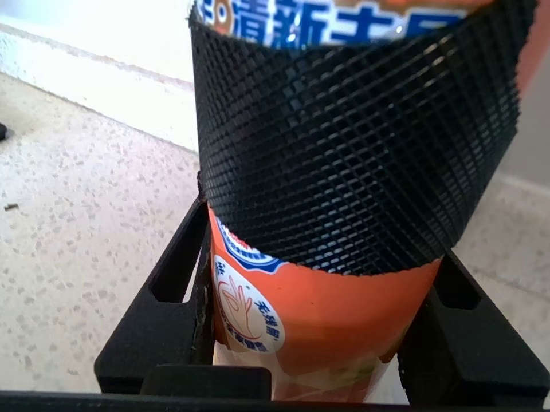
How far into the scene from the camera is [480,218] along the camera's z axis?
183 millimetres

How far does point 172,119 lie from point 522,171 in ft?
0.69

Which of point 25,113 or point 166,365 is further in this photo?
point 25,113

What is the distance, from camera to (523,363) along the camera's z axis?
7.4 cm

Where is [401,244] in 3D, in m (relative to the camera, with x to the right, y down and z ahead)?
(0.022, 0.007, 0.065)

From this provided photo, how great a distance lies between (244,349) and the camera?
0.09 metres

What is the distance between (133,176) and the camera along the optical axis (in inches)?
9.28

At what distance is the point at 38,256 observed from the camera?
18.4 cm

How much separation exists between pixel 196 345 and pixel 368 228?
0.05 m

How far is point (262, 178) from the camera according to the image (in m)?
0.06

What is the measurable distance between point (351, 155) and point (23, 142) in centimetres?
28.3

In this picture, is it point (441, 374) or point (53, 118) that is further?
point (53, 118)

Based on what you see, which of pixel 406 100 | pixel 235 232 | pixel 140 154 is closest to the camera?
pixel 406 100

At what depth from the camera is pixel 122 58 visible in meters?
0.27

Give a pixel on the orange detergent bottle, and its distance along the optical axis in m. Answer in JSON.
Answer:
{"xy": [335, 321], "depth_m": 0.075}

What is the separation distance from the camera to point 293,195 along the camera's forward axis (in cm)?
6.0

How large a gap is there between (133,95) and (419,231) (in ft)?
0.82

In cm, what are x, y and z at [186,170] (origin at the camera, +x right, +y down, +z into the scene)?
(-5.8, -2.4, 24.2)
